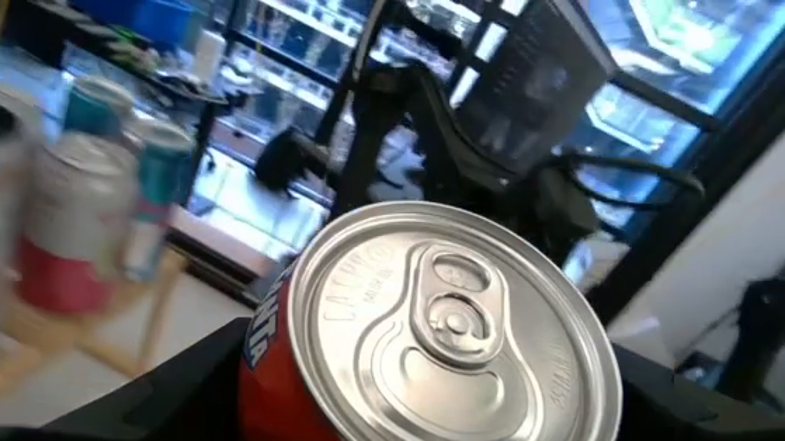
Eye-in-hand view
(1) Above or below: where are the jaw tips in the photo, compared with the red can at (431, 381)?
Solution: above
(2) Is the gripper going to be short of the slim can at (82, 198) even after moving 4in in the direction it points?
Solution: yes
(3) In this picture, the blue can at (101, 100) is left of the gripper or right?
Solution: left
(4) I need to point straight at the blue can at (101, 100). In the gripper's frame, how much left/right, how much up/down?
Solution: left by 8.0in / up by 2.0in
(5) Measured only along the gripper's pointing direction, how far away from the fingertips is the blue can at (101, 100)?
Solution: 11.2in
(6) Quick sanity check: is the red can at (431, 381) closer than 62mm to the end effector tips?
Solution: yes
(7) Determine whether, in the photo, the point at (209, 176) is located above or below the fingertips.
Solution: above
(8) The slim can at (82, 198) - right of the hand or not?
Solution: no
